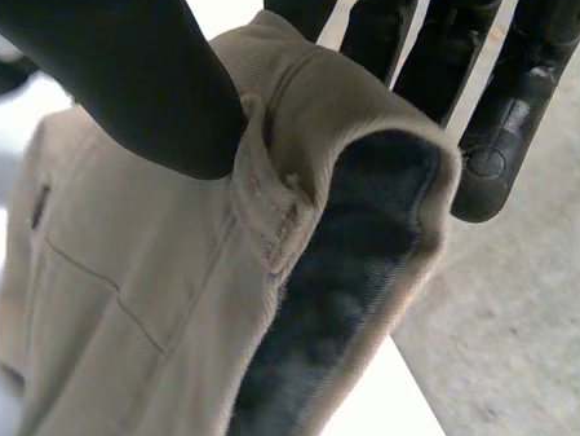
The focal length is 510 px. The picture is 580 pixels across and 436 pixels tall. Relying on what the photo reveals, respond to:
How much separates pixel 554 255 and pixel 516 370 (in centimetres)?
16.9

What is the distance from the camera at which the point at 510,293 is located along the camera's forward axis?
0.710m

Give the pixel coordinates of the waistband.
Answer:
[299,159]

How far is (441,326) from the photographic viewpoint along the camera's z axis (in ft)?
2.501

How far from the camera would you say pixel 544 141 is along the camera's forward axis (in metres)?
0.710

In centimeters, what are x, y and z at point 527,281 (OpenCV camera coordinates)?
(33.5, 8.9, 70.0)

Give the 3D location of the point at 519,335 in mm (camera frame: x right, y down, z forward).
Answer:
(322, 165, 696)

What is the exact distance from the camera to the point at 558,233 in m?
0.684

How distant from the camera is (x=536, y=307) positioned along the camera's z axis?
689 millimetres

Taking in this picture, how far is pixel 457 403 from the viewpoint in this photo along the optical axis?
28.88 inches

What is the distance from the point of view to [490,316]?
0.723 metres

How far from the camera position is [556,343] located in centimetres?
66.9
